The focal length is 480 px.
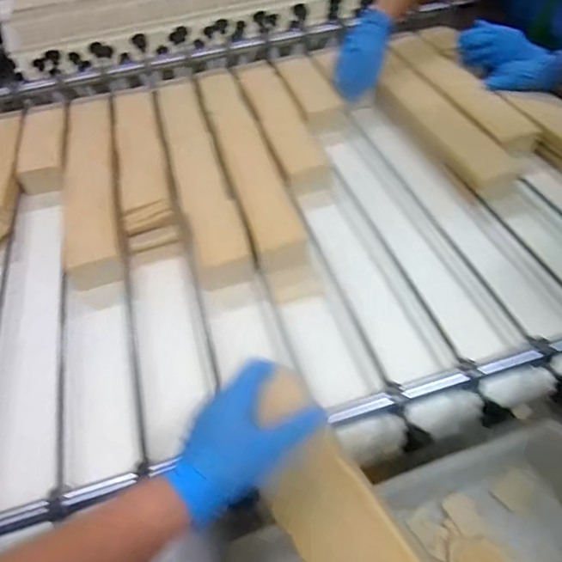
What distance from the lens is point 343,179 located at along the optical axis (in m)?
0.84

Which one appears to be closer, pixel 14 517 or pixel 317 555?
pixel 317 555

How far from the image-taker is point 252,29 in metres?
1.25

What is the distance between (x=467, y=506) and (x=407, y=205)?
1.892 feet

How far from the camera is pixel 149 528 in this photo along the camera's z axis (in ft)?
1.21

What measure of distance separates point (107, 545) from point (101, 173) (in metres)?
0.65

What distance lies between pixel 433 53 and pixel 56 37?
3.551ft

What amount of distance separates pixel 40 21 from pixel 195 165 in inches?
39.11

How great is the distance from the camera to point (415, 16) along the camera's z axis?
116.0 cm

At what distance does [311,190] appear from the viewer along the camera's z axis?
2.720ft

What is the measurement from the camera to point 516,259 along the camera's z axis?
2.295 feet

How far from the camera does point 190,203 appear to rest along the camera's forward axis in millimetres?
770

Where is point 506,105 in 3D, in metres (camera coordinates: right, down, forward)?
(0.432, -0.337, 0.926)

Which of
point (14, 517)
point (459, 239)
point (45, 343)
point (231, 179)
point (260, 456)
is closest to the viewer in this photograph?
point (260, 456)

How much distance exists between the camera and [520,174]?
0.80 m

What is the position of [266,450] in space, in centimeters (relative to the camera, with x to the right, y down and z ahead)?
(-1.2, 14.7, 41.7)

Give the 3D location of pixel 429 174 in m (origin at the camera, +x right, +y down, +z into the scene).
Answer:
(0.253, -0.183, 0.826)

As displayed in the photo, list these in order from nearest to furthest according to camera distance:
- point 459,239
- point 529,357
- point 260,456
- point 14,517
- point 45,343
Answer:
point 260,456 → point 14,517 → point 529,357 → point 45,343 → point 459,239

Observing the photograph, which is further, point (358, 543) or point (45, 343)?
point (45, 343)

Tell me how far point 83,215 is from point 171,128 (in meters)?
0.25

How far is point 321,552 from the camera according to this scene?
0.38 metres

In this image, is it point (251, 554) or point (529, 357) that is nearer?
point (529, 357)

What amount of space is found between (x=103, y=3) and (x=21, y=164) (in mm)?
857
